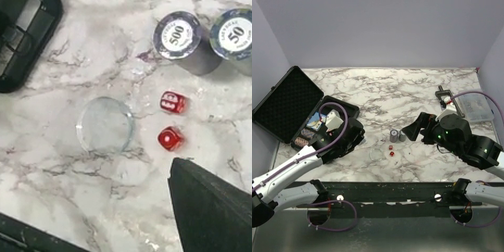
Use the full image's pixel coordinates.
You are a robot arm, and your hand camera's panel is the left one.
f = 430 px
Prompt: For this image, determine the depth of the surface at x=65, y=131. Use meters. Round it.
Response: 0.47 meters

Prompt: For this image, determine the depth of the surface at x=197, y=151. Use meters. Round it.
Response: 0.41 meters

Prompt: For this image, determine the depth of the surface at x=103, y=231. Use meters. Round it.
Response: 0.44 meters

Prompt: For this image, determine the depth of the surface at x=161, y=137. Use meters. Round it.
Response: 0.40 meters

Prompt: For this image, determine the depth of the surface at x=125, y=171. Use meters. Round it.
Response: 0.44 meters

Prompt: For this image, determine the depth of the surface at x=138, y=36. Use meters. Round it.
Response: 0.44 meters

